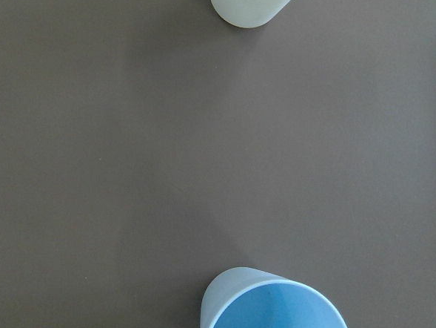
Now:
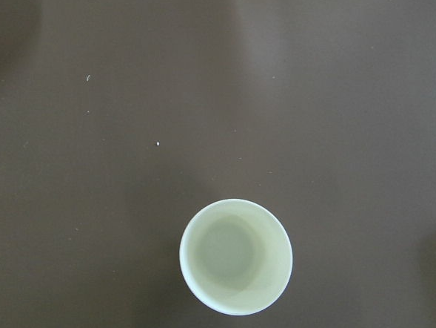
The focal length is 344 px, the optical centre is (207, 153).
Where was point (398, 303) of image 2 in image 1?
[417, 86]
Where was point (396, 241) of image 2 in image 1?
[425, 28]
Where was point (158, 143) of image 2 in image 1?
out of view
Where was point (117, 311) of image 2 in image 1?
[114, 32]
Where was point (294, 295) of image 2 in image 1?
[312, 56]
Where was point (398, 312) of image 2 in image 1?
[416, 94]
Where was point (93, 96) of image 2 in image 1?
out of view
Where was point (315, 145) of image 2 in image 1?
out of view
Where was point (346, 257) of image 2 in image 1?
[372, 31]
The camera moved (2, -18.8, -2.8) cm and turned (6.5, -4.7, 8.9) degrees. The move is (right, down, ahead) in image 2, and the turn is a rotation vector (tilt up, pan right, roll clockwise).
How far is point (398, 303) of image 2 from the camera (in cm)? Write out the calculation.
In image 1: (417, 86)
Lens distortion: small
Without the rotation = (417, 86) rotated by (-6.5, 4.7, -8.9) degrees = (442, 88)
Parallax in y = 88 − 303 = -215 px
Pixels from centre = 88 − 153 = -65 px
Depth = (focal length × move down − pixels from centre × move ahead) / parallax = (344 × (-18.8) − (-65) × (-2.8)) / (-215) = (-6467.2 − 182) / (-215) = -6649.2 / (-215) = 30.9 cm
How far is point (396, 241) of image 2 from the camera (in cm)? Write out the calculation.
In image 1: (425, 28)
Lens distortion: small
Without the rotation = (425, 28) rotated by (-6.5, 4.7, -8.9) degrees = (437, 31)
Parallax in y = 31 − 241 = -210 px
Pixels from centre = 31 − 153 = -122 px
Depth = (focal length × move down − pixels from centre × move ahead) / parallax = (344 × (-18.8) − (-122) × (-2.8)) / (-210) = (-6467.2 − 341.6) / (-210) = -6808.8 / (-210) = 32.4 cm
